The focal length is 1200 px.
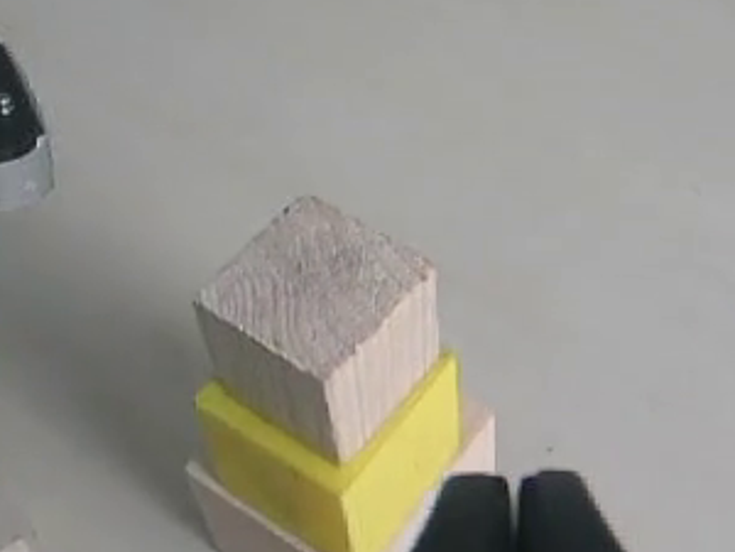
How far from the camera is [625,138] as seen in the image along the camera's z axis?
62.2 centimetres

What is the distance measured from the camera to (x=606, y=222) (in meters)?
0.590

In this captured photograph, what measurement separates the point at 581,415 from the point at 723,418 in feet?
0.205

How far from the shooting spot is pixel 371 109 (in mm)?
650

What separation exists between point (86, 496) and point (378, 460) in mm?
203

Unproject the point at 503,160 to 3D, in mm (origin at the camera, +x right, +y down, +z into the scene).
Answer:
(70, -60, 620)

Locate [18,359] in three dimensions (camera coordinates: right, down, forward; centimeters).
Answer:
(-15.8, 3.7, 57.6)

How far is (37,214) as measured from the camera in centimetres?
62.7

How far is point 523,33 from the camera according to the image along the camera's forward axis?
26.63 inches

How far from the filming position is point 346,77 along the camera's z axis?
0.666 meters

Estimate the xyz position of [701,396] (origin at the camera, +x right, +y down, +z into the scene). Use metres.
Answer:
(0.149, 0.054, 0.529)

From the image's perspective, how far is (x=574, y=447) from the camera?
0.520m

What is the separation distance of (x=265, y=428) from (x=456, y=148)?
28.5 centimetres

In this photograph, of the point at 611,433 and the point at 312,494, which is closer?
the point at 312,494

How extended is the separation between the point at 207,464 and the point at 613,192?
26.5 cm

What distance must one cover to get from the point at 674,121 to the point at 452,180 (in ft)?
0.410

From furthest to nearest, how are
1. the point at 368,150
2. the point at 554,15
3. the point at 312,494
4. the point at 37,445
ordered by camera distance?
the point at 554,15 > the point at 368,150 > the point at 37,445 > the point at 312,494

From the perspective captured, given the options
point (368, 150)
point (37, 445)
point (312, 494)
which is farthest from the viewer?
point (368, 150)

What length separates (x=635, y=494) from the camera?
0.504 m

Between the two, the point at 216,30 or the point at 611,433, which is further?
the point at 216,30

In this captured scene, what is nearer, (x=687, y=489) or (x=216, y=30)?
(x=687, y=489)

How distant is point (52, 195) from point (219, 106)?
3.83 inches

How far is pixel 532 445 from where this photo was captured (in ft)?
1.714
